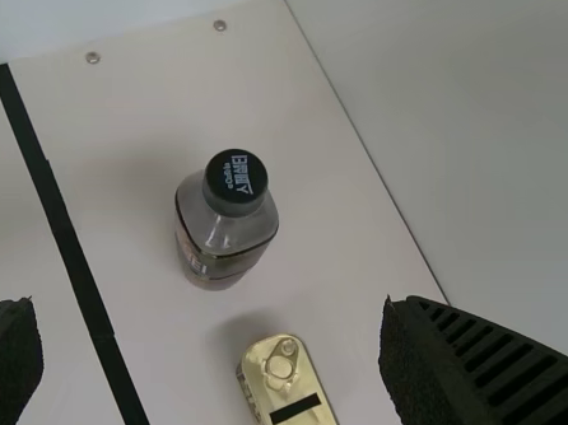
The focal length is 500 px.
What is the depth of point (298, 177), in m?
0.50
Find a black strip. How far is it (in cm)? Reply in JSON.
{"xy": [91, 306], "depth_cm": 43.4}
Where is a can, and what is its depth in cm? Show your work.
Pixel: (298, 424)
Endpoints: (254, 414), (321, 386)
Size in the image = √((321 − 254)² + (414 − 386)²) = 73 px
Real size ≈ 5.8 cm
Distance = focal length × real size / size in the image = 500 × 5.8 / 73 = 39.7 cm
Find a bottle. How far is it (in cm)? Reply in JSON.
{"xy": [227, 223], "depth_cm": 32.6}
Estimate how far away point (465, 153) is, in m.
0.40
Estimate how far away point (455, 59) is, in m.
0.38
